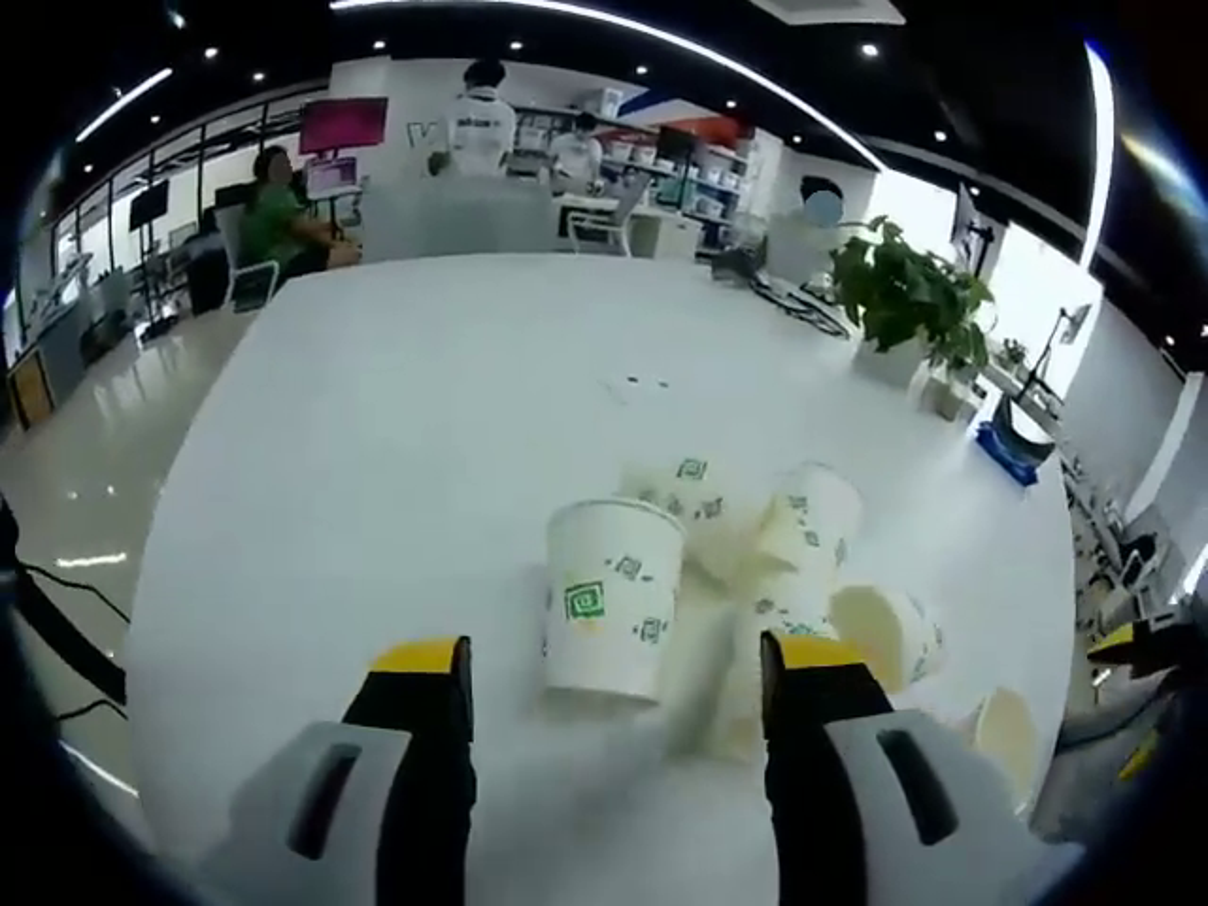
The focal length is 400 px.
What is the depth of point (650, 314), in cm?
59.3
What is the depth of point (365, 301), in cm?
49.3
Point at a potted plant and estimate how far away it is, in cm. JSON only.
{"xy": [912, 302], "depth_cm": 52.2}
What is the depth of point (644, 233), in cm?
273.2
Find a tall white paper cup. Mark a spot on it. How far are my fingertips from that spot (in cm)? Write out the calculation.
Where the fingertips would meet: pixel (605, 604), depth ≈ 12.4 cm
Tall white paper cup: pixel (614, 548), depth ≈ 16.4 cm
Ahead = object depth - fingertip depth = 16.4 - 12.4 = 4.0 cm
Right of the fingertips ≈ 0.3 cm
Down from the fingertips ≈ -1.0 cm
Straight-line distance = √(ahead² + right² + down²) = √(4.0² + 0.3² + (-1.0)²) = 4.1 cm
